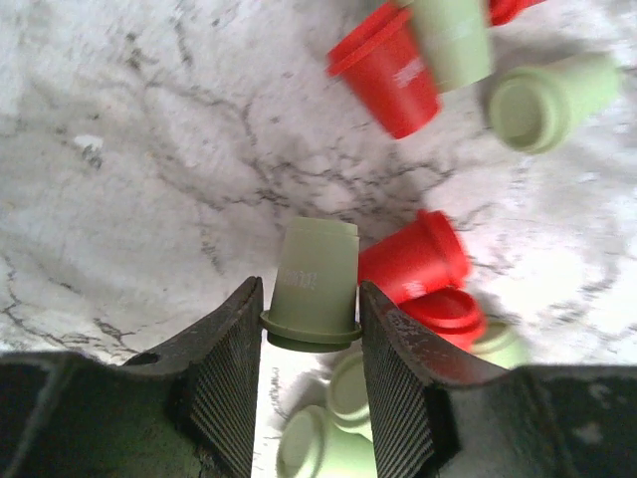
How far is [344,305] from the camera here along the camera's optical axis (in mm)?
130

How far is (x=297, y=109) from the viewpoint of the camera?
0.164 metres

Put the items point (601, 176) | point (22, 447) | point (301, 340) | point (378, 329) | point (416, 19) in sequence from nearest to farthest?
point (22, 447), point (378, 329), point (301, 340), point (416, 19), point (601, 176)

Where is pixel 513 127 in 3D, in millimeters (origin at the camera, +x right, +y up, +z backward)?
(81, 47, -161)

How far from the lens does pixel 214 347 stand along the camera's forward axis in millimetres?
84

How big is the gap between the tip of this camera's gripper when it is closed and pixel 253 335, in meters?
0.040

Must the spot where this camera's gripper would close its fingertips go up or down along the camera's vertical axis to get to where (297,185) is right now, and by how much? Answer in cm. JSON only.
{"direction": "up", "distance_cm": 4.2}

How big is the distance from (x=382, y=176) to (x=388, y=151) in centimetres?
1.1

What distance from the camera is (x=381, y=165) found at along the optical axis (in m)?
0.172

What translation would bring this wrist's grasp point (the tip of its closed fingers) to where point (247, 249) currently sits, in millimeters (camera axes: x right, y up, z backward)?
(-25, 14, -21)

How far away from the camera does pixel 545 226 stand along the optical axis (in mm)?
185

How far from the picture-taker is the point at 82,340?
169mm

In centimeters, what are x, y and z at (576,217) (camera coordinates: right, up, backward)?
(12.5, 1.1, -18.6)

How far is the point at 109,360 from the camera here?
0.172 meters

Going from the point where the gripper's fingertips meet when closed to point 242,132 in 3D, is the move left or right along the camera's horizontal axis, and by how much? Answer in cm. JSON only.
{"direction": "left", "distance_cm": 2.6}

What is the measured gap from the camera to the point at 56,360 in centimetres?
3.8

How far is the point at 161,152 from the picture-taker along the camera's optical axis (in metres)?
0.161

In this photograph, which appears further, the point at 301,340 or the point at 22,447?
the point at 301,340

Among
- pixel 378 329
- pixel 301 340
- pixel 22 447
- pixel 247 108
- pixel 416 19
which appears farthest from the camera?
pixel 247 108

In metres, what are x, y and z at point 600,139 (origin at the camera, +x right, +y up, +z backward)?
(0.133, 0.047, -0.182)

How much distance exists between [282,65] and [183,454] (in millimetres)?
145

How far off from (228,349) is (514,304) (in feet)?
0.509

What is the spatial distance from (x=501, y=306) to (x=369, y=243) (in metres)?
0.073

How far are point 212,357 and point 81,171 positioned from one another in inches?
4.82

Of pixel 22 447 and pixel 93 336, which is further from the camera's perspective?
pixel 93 336

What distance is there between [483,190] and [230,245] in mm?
117
